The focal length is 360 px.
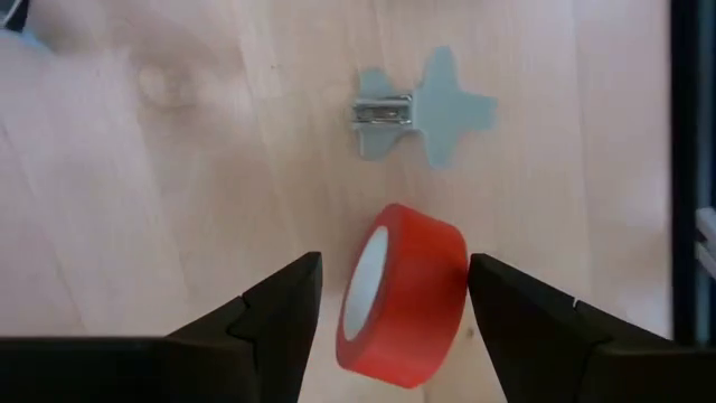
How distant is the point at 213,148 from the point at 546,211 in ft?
0.540

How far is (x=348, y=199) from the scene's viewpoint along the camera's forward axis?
169 mm

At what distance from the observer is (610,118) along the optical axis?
181 millimetres

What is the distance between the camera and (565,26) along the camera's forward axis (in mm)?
169

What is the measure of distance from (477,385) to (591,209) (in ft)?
0.371

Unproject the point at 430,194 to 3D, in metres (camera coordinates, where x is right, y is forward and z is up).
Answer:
(0.033, 0.174, 0.005)

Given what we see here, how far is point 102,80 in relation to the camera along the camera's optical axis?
0.145 meters

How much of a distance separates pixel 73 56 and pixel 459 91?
162 millimetres

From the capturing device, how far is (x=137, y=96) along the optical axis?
148 mm

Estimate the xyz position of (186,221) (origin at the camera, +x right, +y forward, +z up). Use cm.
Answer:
(-7.8, 16.1, -0.7)

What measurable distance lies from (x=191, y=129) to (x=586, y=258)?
0.208m

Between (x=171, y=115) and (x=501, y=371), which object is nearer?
(x=501, y=371)

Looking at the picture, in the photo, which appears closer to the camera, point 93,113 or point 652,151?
point 93,113

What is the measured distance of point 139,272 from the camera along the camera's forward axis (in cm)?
16.2

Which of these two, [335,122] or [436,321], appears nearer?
[436,321]

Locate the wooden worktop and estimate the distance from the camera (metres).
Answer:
(168, 202), 0.158 metres

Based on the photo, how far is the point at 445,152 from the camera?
0.562 ft

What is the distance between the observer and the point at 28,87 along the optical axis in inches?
5.60
